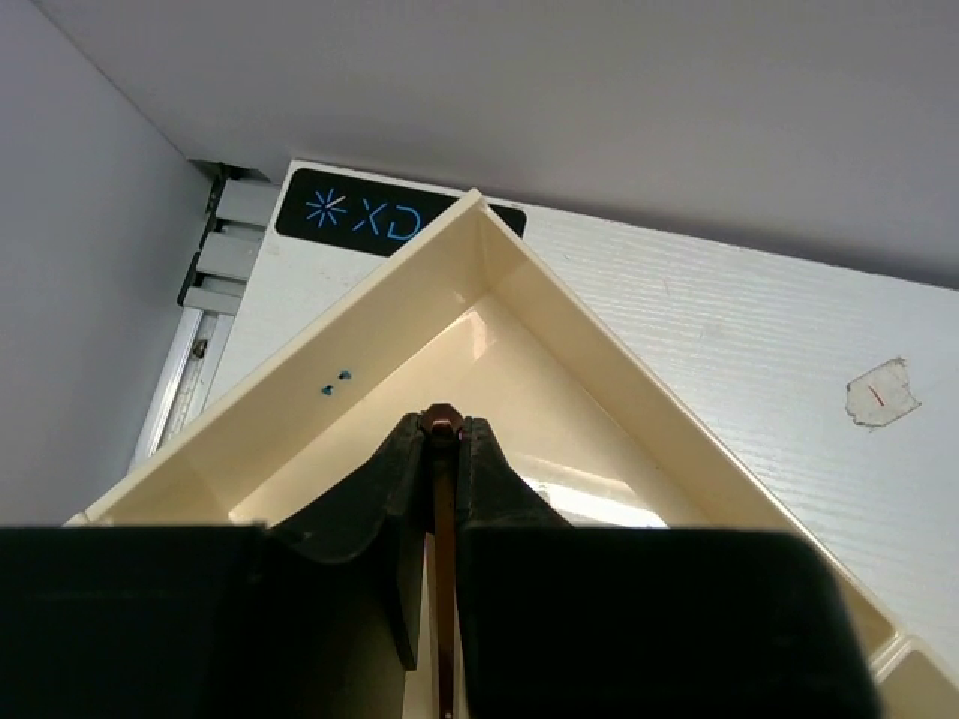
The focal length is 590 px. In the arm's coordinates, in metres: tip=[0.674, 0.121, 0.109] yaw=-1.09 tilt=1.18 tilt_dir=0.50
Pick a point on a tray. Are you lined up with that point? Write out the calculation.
Tray: at (465, 321)
Spot straight below the gripper: (447, 431)
Gap right in the image ≈ -0.001 m
Gap up in the image ≈ 0.061 m
Image right, in the arm's axes = (cos(yaw), sin(yaw)) = (cos(-1.09), sin(-1.09)) = (0.462, -0.887)
Image up, in the arm's axes = (-sin(yaw), cos(yaw)) = (0.887, 0.462)
Move = gap right × image right + gap up × image up = -0.001 × (0.462, -0.887) + 0.061 × (0.887, 0.462) = (0.054, 0.029) m
Goal = tip + move = (0.674, 0.121) + (0.054, 0.029) = (0.728, 0.150) m
Length of the move = √(0.054² + 0.029²) = 0.061 m
Lined up (within 0.02 m)? 0.061 ≥ 0.02, so no
